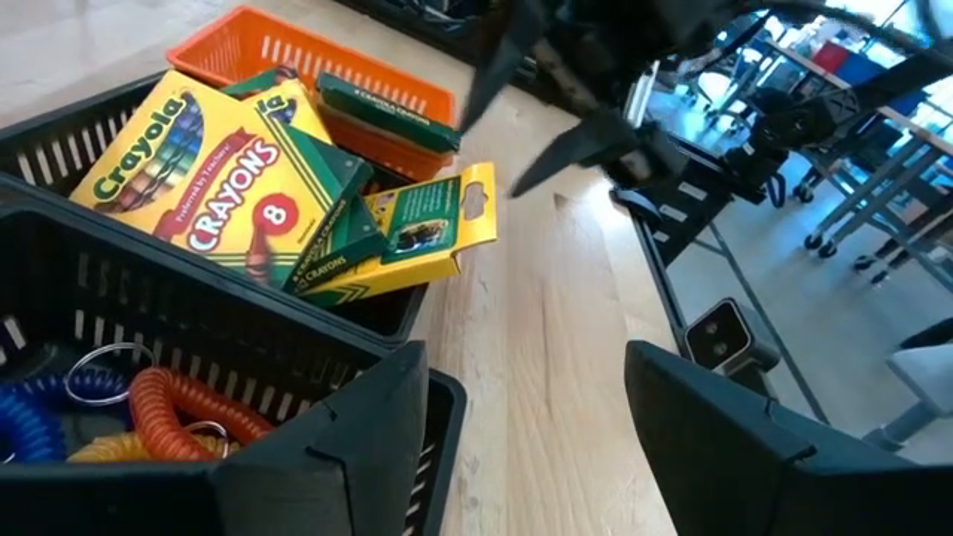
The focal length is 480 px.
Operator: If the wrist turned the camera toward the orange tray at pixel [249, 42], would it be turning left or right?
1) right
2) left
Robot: 2) left
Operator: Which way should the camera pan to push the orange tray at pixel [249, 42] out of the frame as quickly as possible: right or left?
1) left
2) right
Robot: 2) right
